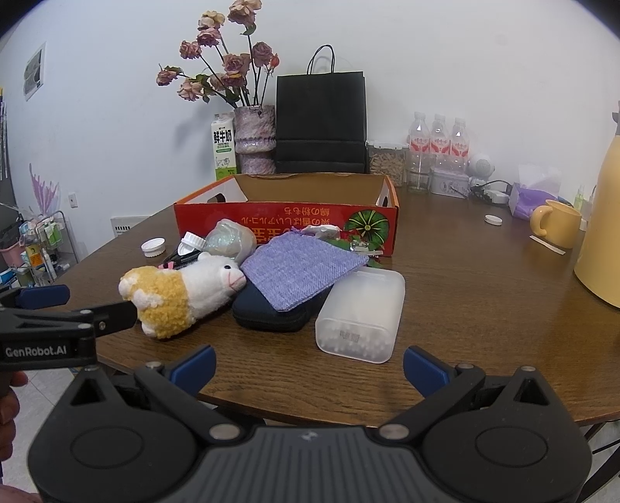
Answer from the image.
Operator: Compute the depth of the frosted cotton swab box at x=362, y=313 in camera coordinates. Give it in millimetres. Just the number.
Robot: 221
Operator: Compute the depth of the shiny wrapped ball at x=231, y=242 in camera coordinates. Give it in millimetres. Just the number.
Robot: 320
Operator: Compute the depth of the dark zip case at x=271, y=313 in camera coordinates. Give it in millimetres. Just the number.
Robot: 249
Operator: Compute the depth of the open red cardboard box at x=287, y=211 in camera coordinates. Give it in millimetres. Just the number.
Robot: 368
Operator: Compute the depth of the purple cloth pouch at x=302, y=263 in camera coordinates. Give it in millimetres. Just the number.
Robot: 280
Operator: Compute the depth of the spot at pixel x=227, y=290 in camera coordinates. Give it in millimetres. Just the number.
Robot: 274
